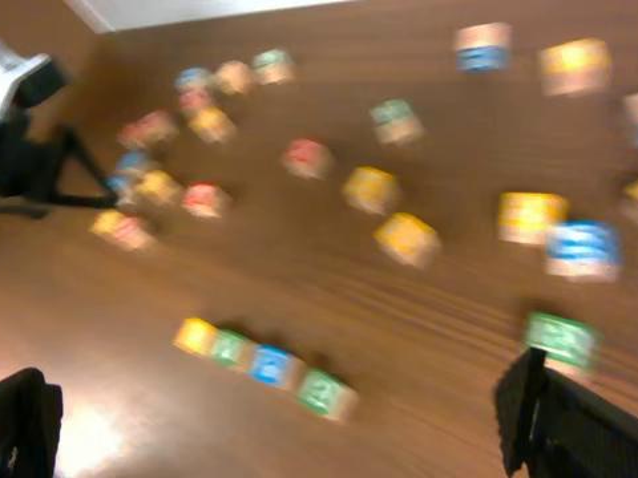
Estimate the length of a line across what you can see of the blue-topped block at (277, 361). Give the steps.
True size ≈ 3.1 cm
Opposite edges: (270, 383), (281, 349)
Apparent size = sqrt((281 - 270)^2 + (383 - 349)^2) = 36 px
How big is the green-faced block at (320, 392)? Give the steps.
True size ≈ 4.7 cm
Opposite edges: (303, 382), (350, 410)
Apparent size = sqrt((350 - 303)^2 + (410 - 382)^2) = 55 px
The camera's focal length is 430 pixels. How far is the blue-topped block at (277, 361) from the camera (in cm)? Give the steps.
Depth = focal length * true size / apparent size = 430 * 3.1 / 36 = 37.0 cm
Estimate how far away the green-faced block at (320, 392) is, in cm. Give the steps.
Depth = focal length * true size / apparent size = 430 * 4.7 / 55 = 36.7 cm
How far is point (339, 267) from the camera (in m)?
0.433
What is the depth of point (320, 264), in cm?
44.5
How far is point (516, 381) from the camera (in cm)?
8.8
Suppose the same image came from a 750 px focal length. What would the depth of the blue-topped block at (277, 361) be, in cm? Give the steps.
Depth = focal length * true size / apparent size = 750 * 3.1 / 36 = 64.6 cm
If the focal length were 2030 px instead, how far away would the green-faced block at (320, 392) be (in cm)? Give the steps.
Depth = focal length * true size / apparent size = 2030 * 4.7 / 55 = 173.5 cm
